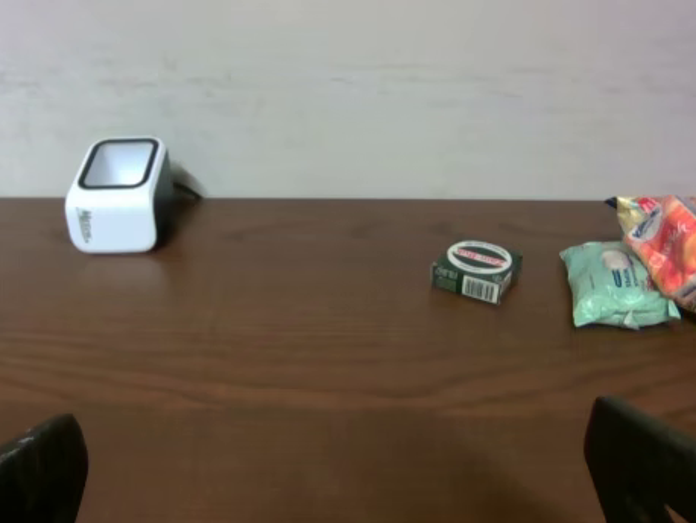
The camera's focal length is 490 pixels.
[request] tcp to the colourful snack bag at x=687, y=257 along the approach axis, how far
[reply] 10.2 inches.
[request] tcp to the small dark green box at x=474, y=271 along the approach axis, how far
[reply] 12.5 inches.
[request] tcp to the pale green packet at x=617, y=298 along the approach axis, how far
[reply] 10.4 inches.
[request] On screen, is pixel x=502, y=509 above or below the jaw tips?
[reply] Below.
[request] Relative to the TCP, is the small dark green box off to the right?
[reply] Yes.
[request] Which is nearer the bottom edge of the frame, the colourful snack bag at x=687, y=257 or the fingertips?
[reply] The fingertips.
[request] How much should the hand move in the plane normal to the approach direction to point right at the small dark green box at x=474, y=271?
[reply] 5.0 inches to the right, 4.1 inches down.
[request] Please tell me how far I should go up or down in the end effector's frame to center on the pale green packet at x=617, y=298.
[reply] 4.1 inches down.
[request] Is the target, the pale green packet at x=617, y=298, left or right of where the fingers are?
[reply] Right.
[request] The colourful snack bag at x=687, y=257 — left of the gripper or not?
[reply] No.
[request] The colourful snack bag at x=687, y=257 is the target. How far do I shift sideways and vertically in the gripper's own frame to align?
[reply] 10.4 inches to the right, 2.7 inches down.
